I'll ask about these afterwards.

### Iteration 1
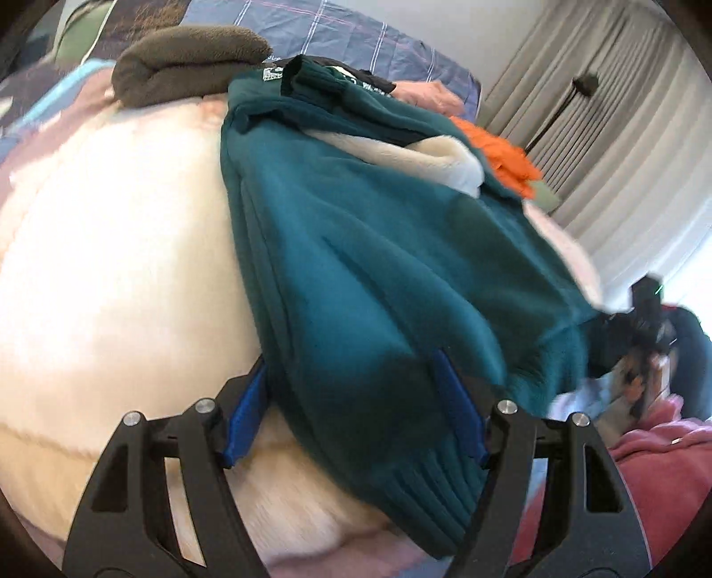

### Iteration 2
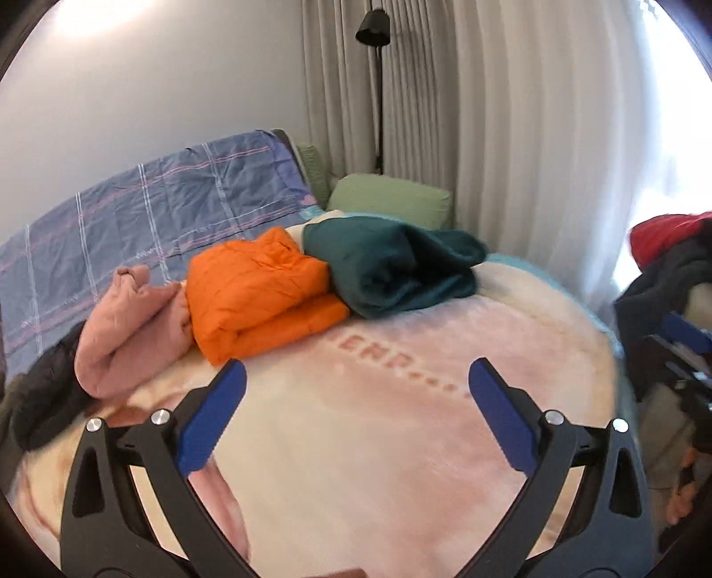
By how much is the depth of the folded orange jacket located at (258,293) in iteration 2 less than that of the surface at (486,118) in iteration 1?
42.5 inches.
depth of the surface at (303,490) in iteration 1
3.2 inches.
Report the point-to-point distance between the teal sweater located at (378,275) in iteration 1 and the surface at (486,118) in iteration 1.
74.7 inches.
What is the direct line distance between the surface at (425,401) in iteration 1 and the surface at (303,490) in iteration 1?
2.4 inches.
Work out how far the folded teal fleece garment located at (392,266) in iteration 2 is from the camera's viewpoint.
14.6 inches.
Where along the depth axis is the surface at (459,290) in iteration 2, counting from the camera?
16.4 inches.
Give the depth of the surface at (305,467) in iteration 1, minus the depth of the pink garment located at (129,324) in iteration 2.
-7.8 inches.
